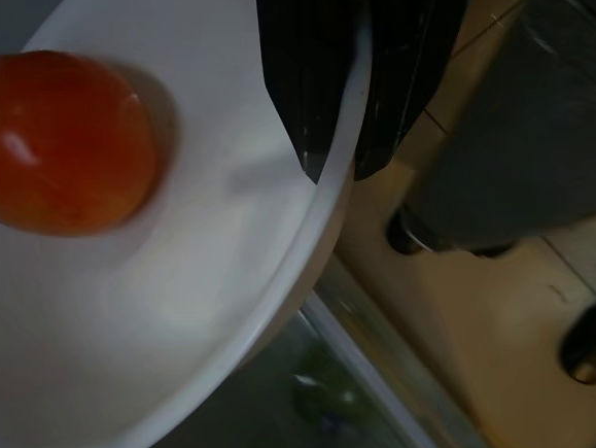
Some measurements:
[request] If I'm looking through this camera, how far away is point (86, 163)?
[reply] around 4.8 inches
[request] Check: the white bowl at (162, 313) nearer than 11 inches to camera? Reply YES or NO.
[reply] YES
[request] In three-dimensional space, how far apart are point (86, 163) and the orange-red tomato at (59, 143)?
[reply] around 0.3 inches
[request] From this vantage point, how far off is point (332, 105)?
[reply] around 2.9 inches
